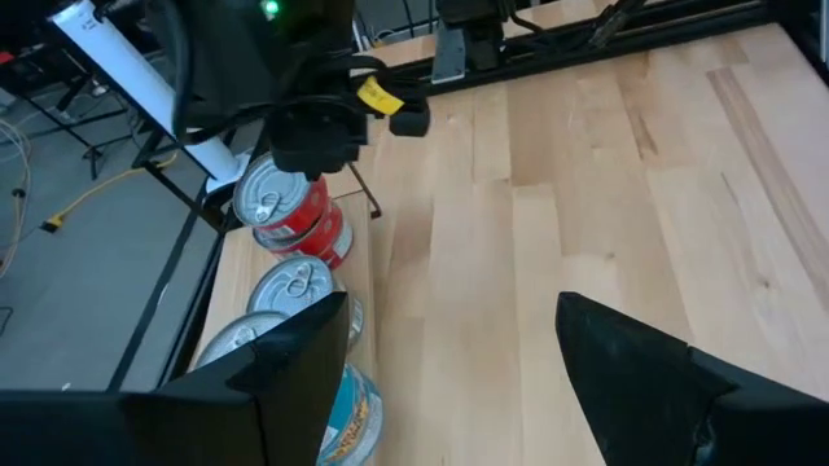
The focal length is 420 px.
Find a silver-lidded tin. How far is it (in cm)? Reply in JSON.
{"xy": [257, 322], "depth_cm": 27.8}
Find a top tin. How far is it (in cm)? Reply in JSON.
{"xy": [272, 189], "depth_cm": 39.5}
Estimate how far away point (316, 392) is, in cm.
8.1
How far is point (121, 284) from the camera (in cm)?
194.7
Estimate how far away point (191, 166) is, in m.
2.285
